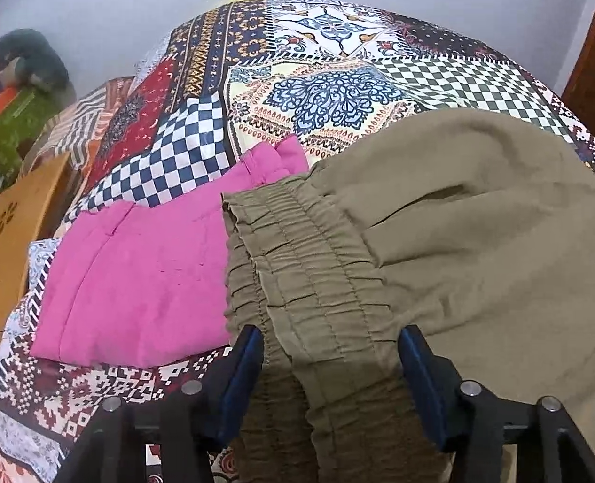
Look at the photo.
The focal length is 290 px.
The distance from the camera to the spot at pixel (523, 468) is 4 centimeters.
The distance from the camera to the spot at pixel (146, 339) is 15 centimeters.
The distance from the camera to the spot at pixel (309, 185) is 16 centimeters.
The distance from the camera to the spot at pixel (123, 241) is 22 centimeters.
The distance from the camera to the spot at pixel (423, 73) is 31 centimeters.
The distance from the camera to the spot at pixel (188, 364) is 15 centimeters.
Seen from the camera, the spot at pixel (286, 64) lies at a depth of 32 centimeters.
